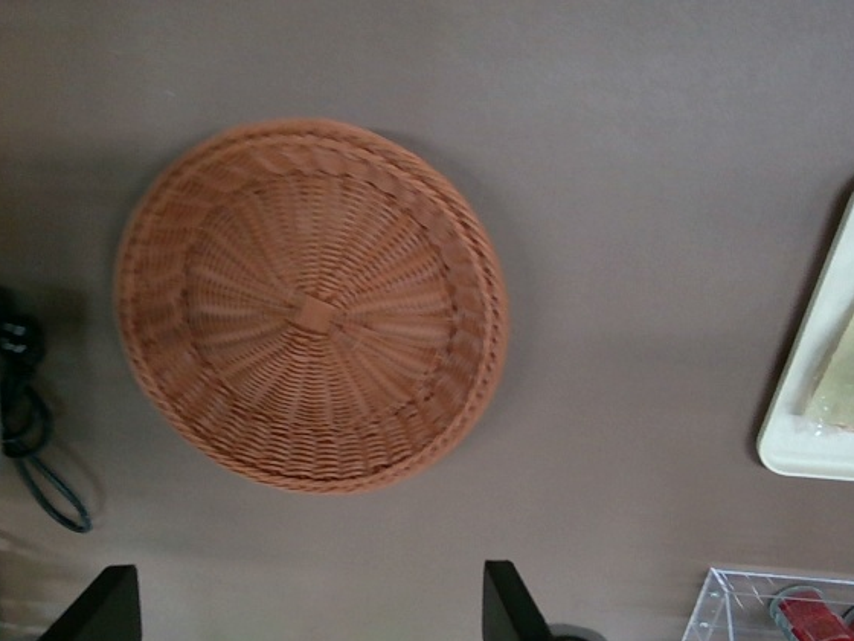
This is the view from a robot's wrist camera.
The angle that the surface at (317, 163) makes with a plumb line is 31 degrees.
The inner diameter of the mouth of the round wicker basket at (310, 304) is 0.274 meters.
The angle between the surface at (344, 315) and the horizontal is 2 degrees.
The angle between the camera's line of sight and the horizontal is 70 degrees.
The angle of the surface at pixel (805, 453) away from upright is 89 degrees.
